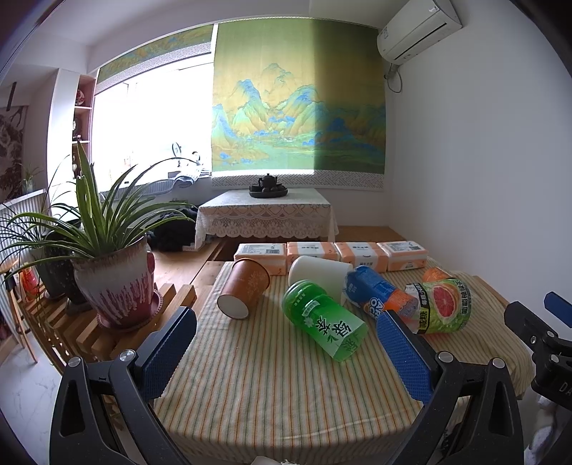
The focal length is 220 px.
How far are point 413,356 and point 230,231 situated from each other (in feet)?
3.857

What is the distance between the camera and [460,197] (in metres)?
0.939

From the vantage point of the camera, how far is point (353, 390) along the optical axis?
21.0 cm

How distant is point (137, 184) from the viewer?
1780 mm

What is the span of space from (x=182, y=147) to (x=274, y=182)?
5.583 feet

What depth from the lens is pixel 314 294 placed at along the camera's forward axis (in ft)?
0.971

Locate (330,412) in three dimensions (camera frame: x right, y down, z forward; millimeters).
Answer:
(46, 182, 184)

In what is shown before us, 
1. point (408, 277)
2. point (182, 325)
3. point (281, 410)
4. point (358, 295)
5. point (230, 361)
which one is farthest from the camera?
point (408, 277)

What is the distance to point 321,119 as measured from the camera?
5.183 feet

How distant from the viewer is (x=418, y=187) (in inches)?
54.08

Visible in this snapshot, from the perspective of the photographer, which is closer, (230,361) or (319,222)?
(230,361)

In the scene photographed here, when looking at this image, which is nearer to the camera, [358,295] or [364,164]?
[358,295]

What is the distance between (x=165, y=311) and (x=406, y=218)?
172.9 cm

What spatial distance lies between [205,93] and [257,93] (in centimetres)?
108.9

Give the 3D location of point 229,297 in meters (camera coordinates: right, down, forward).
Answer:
(-0.086, 0.079, 0.313)

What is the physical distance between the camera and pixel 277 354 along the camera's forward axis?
0.268 m

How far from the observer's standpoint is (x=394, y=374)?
223 mm
